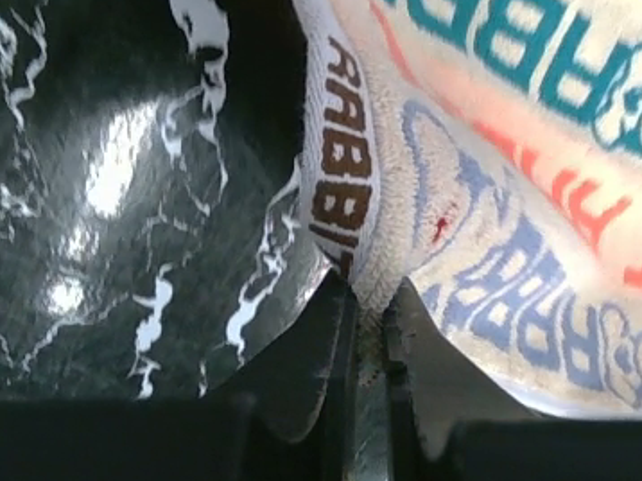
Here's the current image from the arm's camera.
### how far away is the point at (599, 110) from the point at (472, 370)
I need it in centimetres.
23.8 centimetres

### how far away is the point at (164, 372) from the point at (546, 115)
I need it in centimetres.
18.2 centimetres

### how far away is the point at (555, 463) from the point at (178, 379)
I need it in centimetres.
24.6 centimetres

### Is it the case that the point at (472, 370) is closer to the camera than the point at (546, 115)?
yes

### From where this photo was taken, how far away is the point at (533, 112)? I need it in centimetres.
27.8 centimetres

